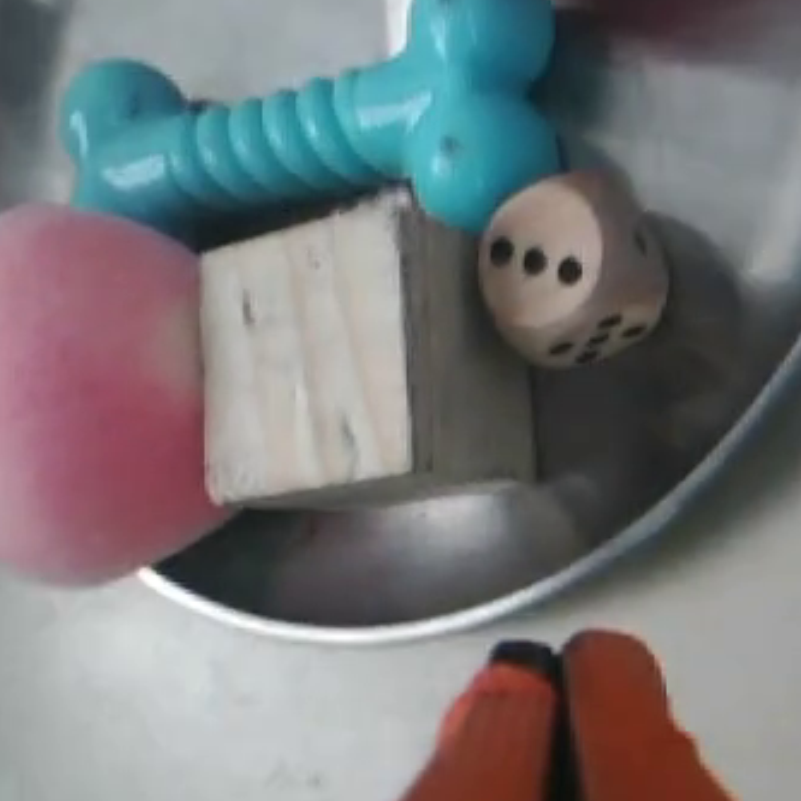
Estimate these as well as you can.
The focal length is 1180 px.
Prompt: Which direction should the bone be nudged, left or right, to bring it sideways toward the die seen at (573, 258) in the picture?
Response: Right.

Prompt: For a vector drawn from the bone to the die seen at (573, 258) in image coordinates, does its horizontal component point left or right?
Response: Right.

